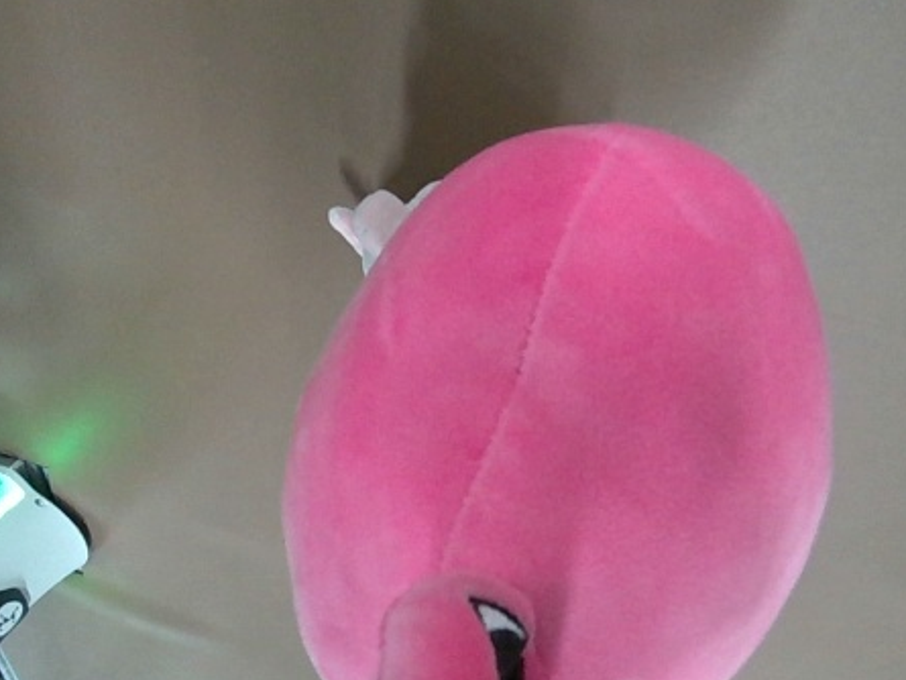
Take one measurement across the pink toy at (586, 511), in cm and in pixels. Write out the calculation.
Physical size ~ 12.9 cm
Opposite edges: (289, 551), (828, 480)
Size in the image = sqrt((828 - 289)**2 + (551 - 480)**2) = 544 px
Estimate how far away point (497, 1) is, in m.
0.396
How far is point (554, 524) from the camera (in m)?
0.150
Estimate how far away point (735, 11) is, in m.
0.371
